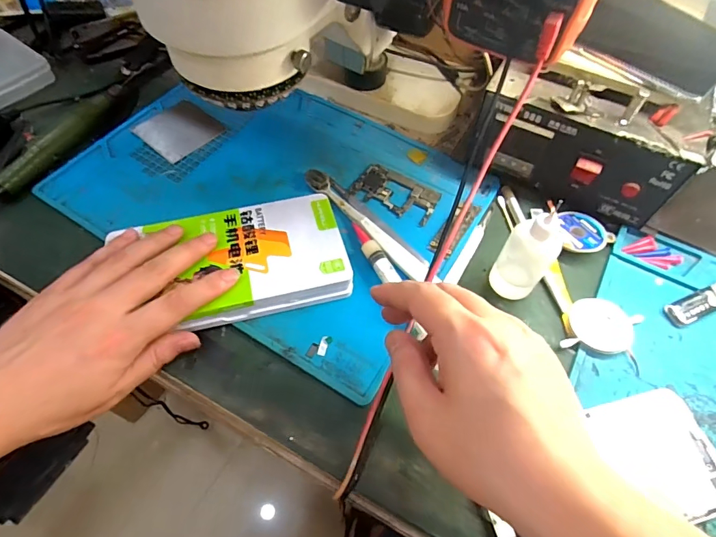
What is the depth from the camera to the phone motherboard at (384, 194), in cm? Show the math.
Opposite edges: (357, 178), (433, 212)
Actual size across the line of sight ≈ 7.6 cm
Size in pixels = √((433 - 357)² + (212 - 178)²) = 83 px
Focal length ≈ 430 px
Distance from the camera = focal length × actual size / size in pixels = 430 × 7.6 / 83 = 39.4 cm
